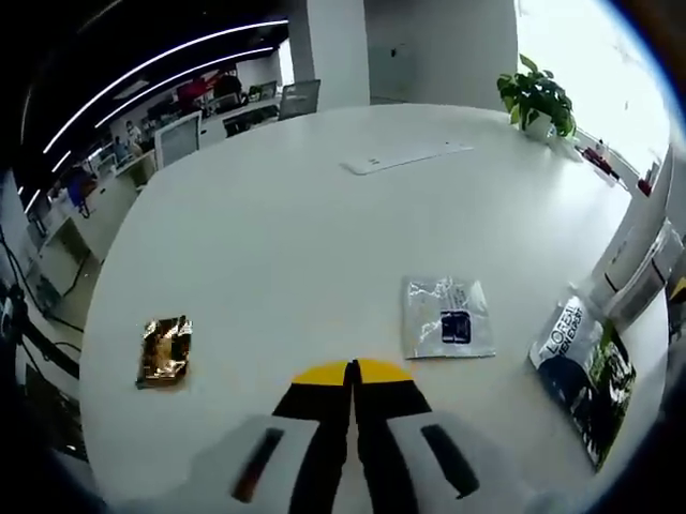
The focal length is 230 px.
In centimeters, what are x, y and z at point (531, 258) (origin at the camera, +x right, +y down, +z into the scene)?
(17.7, 0.2, 16.5)

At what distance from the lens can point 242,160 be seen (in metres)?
0.393

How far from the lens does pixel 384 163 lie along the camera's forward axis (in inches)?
12.29

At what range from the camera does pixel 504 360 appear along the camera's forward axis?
0.109 metres

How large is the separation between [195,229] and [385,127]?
0.456 m

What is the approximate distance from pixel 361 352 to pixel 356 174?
0.774ft

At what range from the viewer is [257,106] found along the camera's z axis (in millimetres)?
1696

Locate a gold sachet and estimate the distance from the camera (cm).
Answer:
(164, 349), 12.5 cm

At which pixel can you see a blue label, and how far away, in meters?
[447, 317], 0.137 meters

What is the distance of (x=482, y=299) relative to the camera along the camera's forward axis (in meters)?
0.143

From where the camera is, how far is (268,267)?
18.2cm

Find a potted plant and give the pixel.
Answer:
(536, 99)

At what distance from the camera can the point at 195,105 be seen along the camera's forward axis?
238.2 cm

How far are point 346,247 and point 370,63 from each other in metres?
3.737

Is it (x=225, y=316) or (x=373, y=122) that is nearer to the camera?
(x=225, y=316)

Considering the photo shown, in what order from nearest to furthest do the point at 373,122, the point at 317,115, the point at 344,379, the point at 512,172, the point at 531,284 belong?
the point at 344,379 → the point at 531,284 → the point at 512,172 → the point at 373,122 → the point at 317,115

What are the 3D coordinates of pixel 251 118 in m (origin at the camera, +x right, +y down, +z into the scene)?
(-1.021, -1.474, 1.920)

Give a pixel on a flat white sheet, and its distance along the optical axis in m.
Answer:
(402, 159), 0.323 m

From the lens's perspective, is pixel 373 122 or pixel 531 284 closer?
pixel 531 284

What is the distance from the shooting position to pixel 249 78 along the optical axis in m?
3.433

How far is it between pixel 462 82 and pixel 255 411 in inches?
116.14
